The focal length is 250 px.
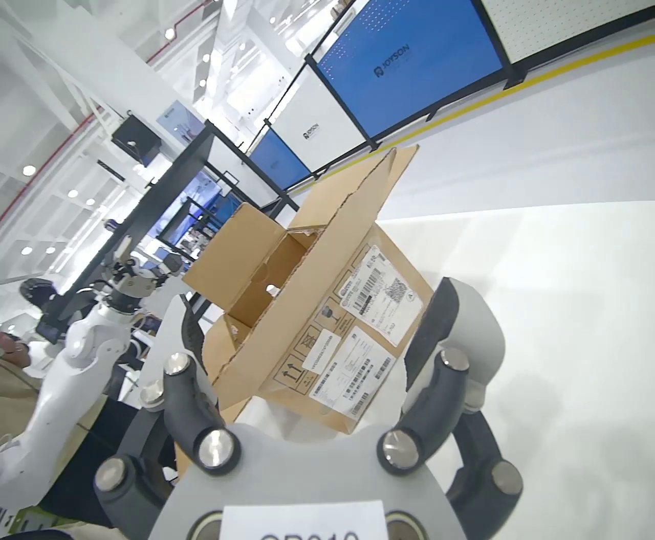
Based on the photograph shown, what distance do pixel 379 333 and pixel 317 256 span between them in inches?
5.30

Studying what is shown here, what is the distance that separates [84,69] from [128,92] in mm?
620

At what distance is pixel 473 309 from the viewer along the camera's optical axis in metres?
0.09

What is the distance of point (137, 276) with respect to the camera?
48.1 centimetres

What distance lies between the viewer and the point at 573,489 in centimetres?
16.7

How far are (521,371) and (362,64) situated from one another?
9.461ft

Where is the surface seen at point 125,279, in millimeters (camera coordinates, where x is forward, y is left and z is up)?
(466, 384, -20)

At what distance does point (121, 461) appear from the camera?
0.06 metres

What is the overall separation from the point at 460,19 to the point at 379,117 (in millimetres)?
1148

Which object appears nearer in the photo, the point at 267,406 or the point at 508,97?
the point at 267,406

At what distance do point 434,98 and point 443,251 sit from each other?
8.116ft

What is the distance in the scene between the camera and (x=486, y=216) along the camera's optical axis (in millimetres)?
377

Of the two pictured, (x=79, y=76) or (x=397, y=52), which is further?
(x=79, y=76)

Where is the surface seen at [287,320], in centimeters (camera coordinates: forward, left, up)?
(25.4, 3.7, -5.3)

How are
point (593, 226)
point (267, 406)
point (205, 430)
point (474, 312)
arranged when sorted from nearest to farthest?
point (205, 430) < point (474, 312) < point (593, 226) < point (267, 406)

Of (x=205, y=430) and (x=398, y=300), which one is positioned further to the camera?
(x=398, y=300)

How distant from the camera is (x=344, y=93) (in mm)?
2648

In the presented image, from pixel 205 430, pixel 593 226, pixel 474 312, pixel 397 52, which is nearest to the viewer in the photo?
pixel 205 430

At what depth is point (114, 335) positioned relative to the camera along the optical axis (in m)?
0.49

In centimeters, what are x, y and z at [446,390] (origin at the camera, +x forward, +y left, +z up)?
(6.9, -3.4, -3.4)

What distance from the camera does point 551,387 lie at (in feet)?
0.70

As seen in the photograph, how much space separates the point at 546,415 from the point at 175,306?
11.76 inches

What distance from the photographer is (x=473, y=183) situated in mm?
1395
